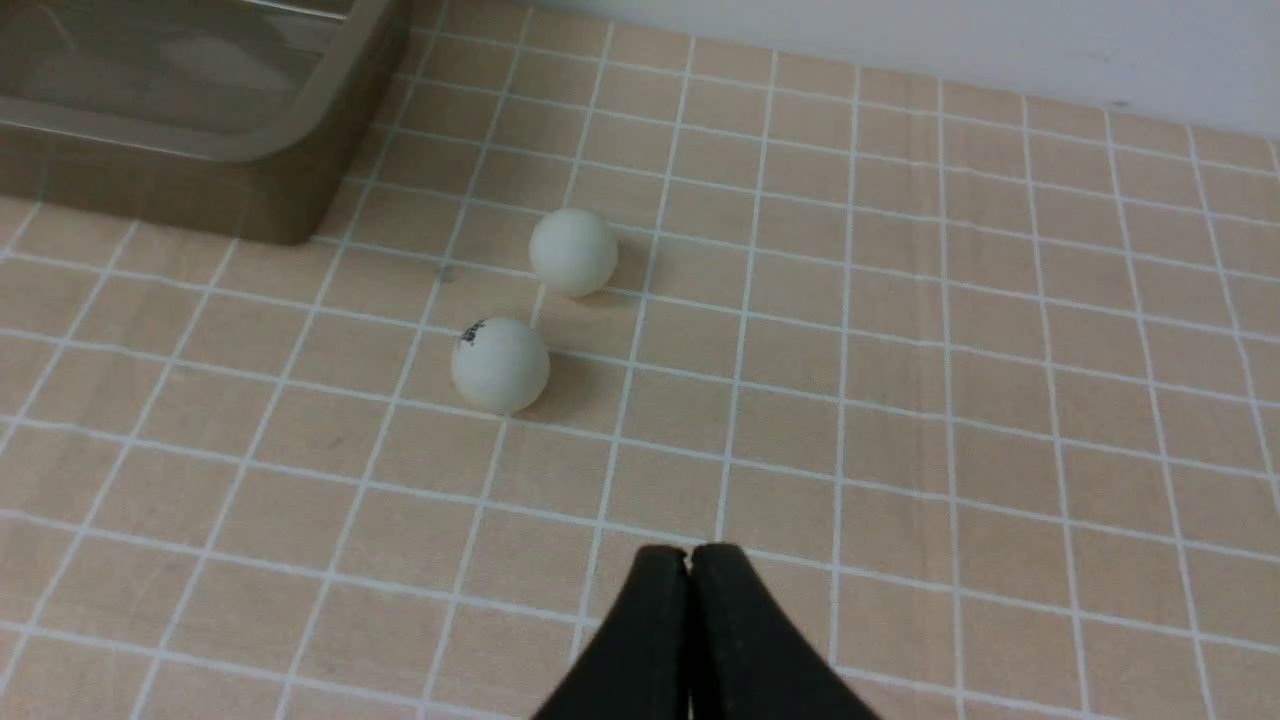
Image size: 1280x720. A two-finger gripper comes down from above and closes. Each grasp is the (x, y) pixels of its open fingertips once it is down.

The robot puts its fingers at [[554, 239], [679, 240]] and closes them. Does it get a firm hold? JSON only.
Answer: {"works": false, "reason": "finger_hits_object"}

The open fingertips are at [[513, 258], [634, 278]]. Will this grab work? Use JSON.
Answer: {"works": true}

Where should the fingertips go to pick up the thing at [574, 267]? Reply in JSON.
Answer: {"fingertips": [[506, 271], [635, 273]]}

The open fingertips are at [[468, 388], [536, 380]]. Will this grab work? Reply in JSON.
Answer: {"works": false, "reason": "too_narrow"}

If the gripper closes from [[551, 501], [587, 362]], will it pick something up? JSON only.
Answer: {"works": false, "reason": "misses"}

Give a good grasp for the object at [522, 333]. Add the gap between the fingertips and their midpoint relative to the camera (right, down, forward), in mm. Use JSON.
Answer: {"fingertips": [[428, 393], [574, 376]], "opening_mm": 61, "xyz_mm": [-67, 4, 387]}

